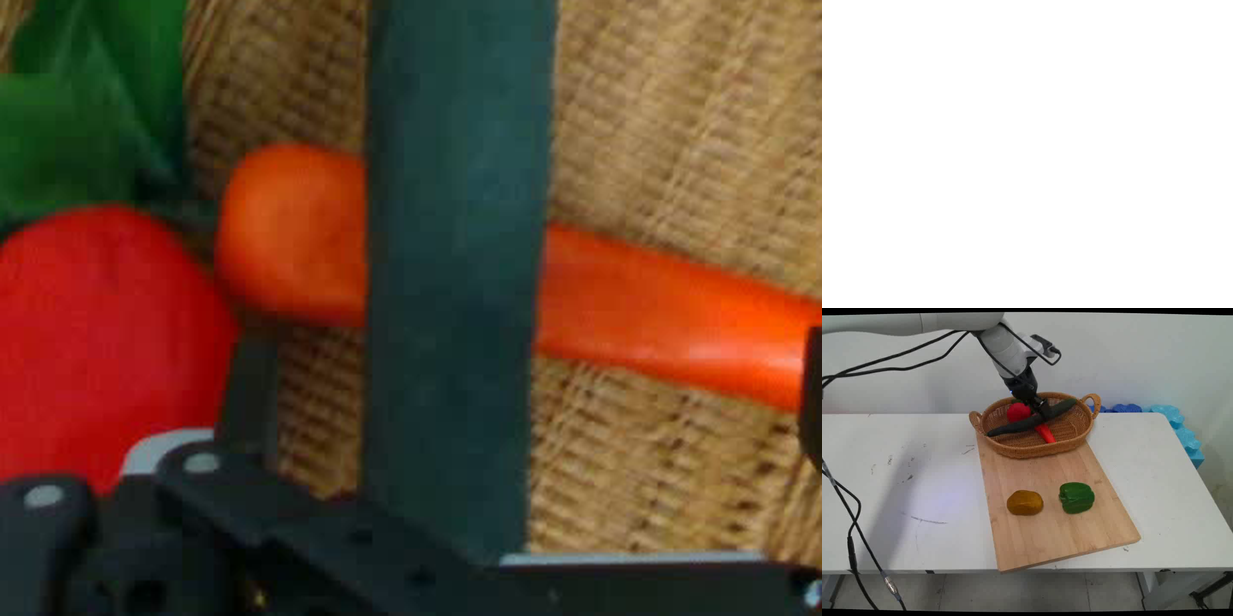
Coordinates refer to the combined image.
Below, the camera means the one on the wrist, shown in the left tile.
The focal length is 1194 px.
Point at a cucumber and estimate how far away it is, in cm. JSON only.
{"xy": [472, 115], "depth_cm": 22.7}
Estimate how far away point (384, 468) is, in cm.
22.5
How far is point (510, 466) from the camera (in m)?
0.226
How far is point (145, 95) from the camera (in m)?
0.285
